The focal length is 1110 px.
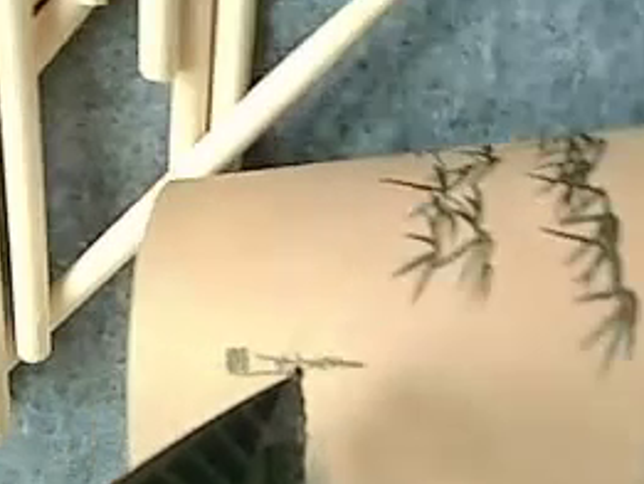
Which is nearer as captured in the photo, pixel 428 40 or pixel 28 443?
pixel 428 40

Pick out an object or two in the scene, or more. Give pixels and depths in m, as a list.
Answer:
- tipped cup (514, 319): 0.136 m

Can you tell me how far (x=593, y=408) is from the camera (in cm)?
13.4

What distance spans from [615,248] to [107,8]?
8.4 centimetres

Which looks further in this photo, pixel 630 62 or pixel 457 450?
pixel 630 62

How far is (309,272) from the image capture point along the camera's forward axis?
145 millimetres

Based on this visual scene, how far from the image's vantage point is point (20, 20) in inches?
6.44

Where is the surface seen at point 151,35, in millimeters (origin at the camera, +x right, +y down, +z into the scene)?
(-25, -30, 162)

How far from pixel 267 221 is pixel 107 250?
4.1 centimetres

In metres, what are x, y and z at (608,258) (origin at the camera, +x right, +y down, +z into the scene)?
(0.035, 0.002, 0.136)

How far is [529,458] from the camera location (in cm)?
13.7

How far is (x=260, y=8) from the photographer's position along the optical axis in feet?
0.549

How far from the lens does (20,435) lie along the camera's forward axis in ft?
0.675

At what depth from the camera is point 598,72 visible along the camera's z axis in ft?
0.550

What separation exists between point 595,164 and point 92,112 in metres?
0.079

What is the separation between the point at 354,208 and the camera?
14.9 cm

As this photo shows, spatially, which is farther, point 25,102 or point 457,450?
point 25,102
